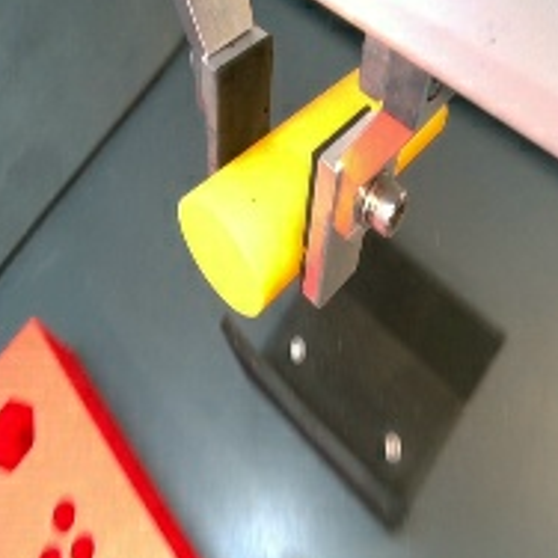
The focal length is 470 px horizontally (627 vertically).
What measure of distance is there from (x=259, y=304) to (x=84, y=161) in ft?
1.046

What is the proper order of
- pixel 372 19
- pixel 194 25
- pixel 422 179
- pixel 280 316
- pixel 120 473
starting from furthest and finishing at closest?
1. pixel 422 179
2. pixel 280 316
3. pixel 120 473
4. pixel 194 25
5. pixel 372 19

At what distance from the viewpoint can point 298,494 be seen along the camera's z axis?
11.38 inches

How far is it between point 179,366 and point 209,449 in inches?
2.02

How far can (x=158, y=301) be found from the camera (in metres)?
0.348

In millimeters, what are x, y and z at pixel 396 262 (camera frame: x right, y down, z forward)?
(73, -7, 296)

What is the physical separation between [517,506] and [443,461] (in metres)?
0.043

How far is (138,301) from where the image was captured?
0.350 meters

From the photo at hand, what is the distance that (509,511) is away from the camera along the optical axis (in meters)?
0.271

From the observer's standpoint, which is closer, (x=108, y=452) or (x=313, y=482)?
(x=108, y=452)

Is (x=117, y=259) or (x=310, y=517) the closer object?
(x=310, y=517)

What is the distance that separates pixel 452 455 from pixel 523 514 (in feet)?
0.145

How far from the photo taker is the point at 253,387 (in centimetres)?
31.6

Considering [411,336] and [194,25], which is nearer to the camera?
[194,25]

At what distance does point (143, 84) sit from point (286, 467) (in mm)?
278

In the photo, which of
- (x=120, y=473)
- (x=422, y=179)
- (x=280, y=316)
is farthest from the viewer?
(x=422, y=179)

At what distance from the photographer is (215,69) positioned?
135mm

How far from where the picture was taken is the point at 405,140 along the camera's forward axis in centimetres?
12.3

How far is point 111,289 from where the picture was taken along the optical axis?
35.7 cm

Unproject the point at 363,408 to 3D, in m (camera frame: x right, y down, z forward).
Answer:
(0.053, 0.061, 0.294)

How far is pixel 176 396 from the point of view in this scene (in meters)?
0.321

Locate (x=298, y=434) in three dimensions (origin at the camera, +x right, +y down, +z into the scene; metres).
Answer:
(0.013, 0.077, 0.302)

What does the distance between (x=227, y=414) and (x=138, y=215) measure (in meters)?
0.149
